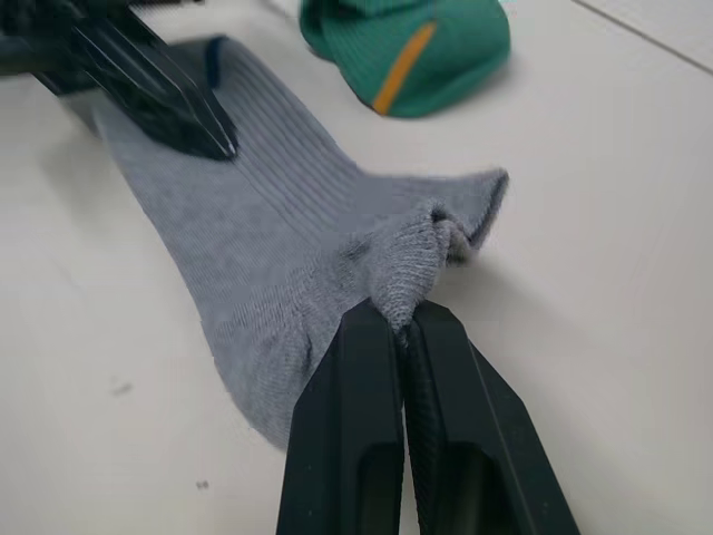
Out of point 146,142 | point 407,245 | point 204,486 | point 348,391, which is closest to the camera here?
point 348,391

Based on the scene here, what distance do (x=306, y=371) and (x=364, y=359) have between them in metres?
0.039

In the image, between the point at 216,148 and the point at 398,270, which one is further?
the point at 216,148

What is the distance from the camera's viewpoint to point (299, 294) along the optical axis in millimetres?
128

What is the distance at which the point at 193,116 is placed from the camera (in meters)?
0.171

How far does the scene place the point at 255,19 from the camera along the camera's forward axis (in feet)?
0.881

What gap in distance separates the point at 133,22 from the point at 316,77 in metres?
0.094

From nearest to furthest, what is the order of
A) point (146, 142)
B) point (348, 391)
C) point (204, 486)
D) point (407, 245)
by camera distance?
point (348, 391) < point (407, 245) < point (204, 486) < point (146, 142)

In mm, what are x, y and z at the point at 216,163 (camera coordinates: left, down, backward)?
(57, -41, -177)

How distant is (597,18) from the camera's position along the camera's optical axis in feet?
0.857

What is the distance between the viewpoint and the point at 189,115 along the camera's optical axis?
17.1 cm

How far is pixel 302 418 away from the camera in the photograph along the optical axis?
2.54 inches

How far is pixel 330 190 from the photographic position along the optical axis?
0.575 feet

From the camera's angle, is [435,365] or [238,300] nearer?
[435,365]

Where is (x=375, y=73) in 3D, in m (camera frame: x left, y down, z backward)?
(-0.010, -0.097, -0.219)

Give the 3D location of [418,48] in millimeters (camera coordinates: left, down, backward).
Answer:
(-30, -104, -208)

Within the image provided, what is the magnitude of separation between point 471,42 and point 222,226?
152 millimetres

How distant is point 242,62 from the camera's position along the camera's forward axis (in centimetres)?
19.6

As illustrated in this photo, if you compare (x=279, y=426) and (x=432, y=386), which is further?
(x=279, y=426)

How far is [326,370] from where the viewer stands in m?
0.071

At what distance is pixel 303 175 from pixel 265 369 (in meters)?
0.090

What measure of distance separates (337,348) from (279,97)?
0.144 meters

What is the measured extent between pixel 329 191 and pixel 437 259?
9.4 cm
